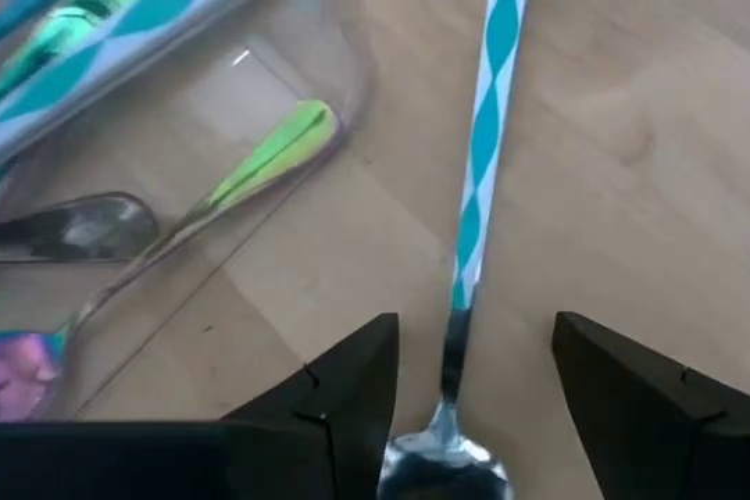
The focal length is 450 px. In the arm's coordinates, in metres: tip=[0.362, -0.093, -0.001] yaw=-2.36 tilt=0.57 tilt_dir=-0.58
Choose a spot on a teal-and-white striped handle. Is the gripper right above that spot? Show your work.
Teal-and-white striped handle: pixel (481, 181)
Going straight down, the gripper lands at: (476, 329)
Gap right in the picture ~ 0.002 m
Gap up in the picture ~ 0.037 m
Picture right, in the arm's axes = (cos(yaw), sin(yaw)) = (cos(-2.36), sin(-2.36)) = (-0.710, -0.704)
Picture up, in the arm's axes = (-sin(yaw), cos(yaw)) = (0.704, -0.710)
Move = gap right * picture right + gap up * picture up = 0.002 * (-0.710, -0.704) + 0.037 * (0.704, -0.710) = (0.025, -0.028) m
Target = tip + move = (0.362, -0.093) + (0.025, -0.028) = (0.387, -0.121) m
Length of the move = sqrt(0.025**2 + (-0.028)**2) = 0.038 m
Lined up (within 0.02 m)? 0.038 >= 0.02, so no
